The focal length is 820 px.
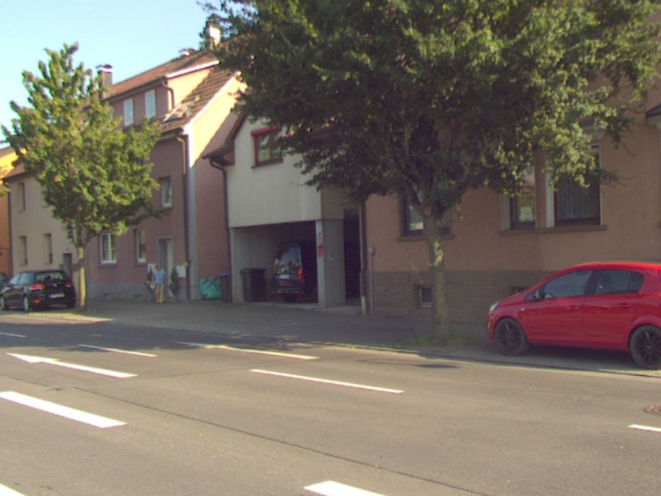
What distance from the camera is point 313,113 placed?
1415cm

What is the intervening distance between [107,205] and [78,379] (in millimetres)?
16233

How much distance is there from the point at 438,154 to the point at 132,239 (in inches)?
749

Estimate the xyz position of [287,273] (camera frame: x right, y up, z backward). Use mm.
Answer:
(-1258, -743, -24387)

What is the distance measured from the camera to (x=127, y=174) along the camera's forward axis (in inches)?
1048

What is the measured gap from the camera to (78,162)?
2622 cm

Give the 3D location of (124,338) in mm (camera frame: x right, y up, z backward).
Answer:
(-5067, -2195, -20471)

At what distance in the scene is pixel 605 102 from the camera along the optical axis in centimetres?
1326

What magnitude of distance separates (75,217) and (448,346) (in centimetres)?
1715

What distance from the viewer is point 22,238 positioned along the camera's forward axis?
41.5 m

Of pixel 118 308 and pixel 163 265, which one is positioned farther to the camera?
pixel 118 308

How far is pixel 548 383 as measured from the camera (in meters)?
10.8

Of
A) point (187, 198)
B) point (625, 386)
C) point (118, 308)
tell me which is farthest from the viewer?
point (118, 308)

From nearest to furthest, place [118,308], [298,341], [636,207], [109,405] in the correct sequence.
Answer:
[109,405]
[636,207]
[298,341]
[118,308]

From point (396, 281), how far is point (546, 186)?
203 inches

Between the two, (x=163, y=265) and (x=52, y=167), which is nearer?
(x=52, y=167)

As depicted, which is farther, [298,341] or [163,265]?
[163,265]

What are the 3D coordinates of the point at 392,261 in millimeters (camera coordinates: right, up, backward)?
(1574, -334, -20329)

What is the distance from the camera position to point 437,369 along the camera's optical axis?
41.1ft

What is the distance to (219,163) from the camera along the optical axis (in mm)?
25889

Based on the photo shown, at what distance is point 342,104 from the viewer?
14.3 meters

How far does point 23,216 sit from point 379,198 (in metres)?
28.8

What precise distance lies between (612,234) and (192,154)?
17.3 metres
